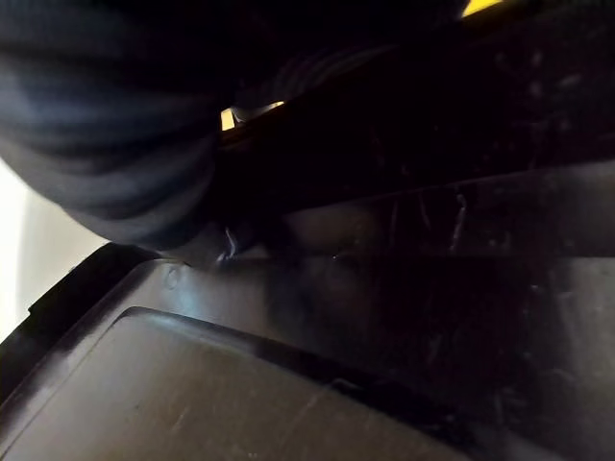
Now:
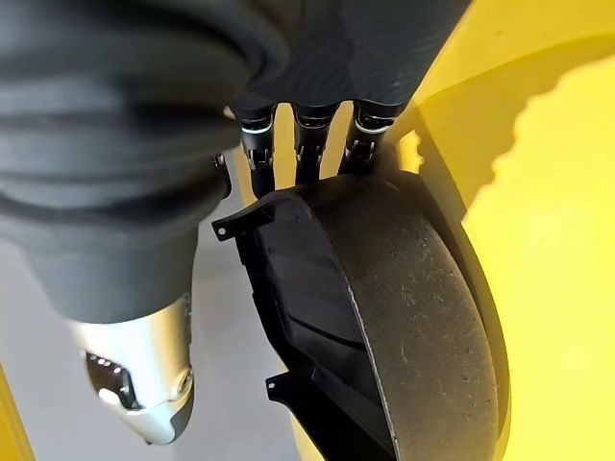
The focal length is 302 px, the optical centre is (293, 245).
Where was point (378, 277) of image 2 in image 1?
moved
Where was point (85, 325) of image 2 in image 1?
moved
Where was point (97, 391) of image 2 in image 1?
moved
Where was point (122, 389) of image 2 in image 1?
moved
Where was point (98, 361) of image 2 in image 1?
moved
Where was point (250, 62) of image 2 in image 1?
on the gripper
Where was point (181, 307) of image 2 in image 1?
on the gripper
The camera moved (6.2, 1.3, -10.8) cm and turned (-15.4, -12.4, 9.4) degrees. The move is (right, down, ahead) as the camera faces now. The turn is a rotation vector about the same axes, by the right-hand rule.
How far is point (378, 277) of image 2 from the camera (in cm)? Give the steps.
In image 1: it moved, so can't triangulate
Estimated depth ≈ 10.8 cm
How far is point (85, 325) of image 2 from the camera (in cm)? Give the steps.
In image 1: it moved, so can't triangulate
Estimated depth ≈ 6.8 cm
